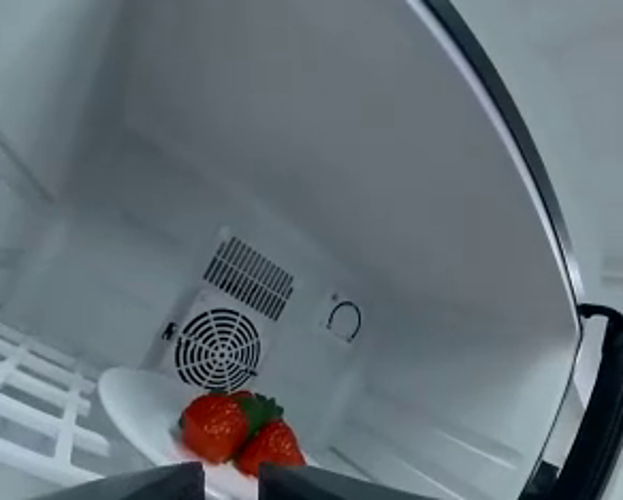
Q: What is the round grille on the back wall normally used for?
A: Letting air flow through
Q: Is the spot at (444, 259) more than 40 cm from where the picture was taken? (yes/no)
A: No
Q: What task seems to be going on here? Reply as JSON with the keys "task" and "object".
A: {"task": "putting food into or taking it out of a white compartment", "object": "strawberries on a white plate"}
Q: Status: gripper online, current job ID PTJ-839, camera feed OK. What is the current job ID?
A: PTJ-839
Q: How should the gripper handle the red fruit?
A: Grip it lightly, because it is soft and bruises easily.
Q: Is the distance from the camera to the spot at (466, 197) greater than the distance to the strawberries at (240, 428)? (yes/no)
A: Yes
